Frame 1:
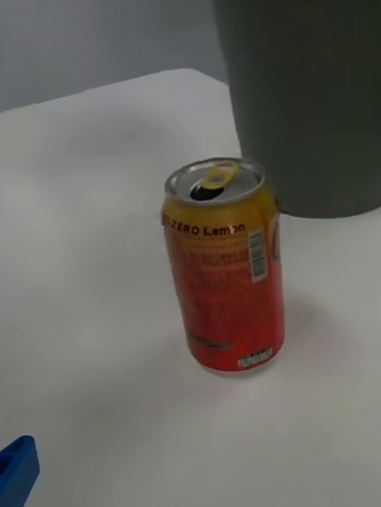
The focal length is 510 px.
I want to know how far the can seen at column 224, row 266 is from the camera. Approx. 26.5 centimetres
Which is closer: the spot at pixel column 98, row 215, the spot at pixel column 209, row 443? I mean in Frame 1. The spot at pixel column 209, row 443
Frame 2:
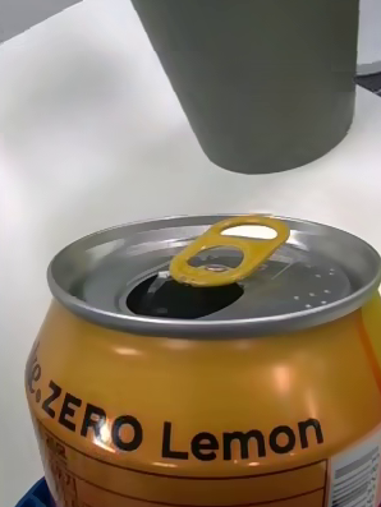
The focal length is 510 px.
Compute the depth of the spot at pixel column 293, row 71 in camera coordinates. Approx. 39.9 centimetres
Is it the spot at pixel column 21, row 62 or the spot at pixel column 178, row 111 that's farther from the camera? The spot at pixel column 21, row 62
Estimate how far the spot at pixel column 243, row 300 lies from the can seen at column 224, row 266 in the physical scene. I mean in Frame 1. Approx. 2.7 centimetres
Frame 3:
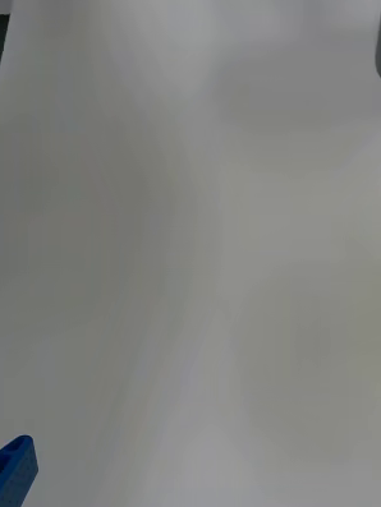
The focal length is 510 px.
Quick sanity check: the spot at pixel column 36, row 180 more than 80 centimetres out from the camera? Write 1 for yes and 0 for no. 0
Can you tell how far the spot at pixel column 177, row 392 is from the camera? Approx. 37.8 centimetres
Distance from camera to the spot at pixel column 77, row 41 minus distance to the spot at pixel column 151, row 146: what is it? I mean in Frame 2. Approx. 27.7 centimetres
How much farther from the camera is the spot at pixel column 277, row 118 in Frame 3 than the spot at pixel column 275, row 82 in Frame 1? 13.5 centimetres
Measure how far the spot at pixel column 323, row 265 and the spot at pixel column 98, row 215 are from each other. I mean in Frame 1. Approx. 25.3 centimetres
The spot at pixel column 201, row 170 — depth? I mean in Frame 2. Approx. 51.7 centimetres
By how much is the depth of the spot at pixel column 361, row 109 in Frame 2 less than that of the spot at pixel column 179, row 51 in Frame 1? 135.8 centimetres
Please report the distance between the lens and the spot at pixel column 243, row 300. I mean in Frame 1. Approx. 27.9 centimetres
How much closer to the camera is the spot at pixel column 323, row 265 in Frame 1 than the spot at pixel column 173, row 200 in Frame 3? 8.0 centimetres
